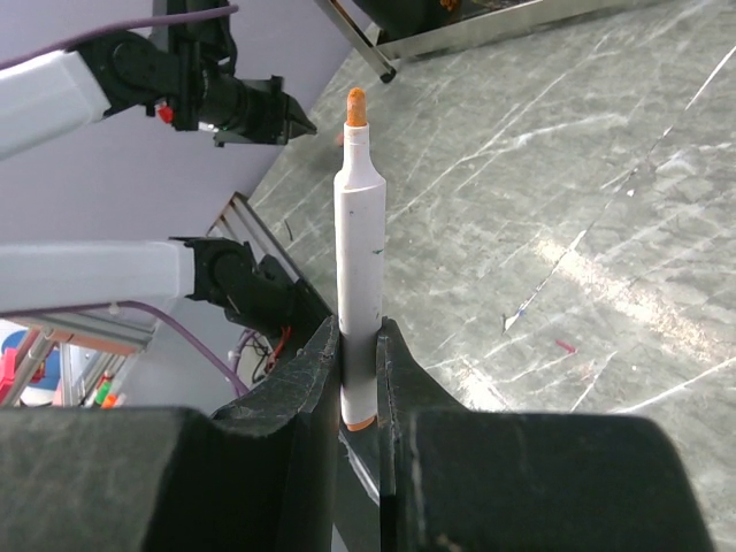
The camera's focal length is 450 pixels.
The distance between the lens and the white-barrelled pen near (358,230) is 0.113 metres.
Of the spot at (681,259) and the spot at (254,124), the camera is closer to the spot at (681,259).
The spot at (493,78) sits 0.488 metres from the camera.
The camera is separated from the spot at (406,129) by 0.551 metres.
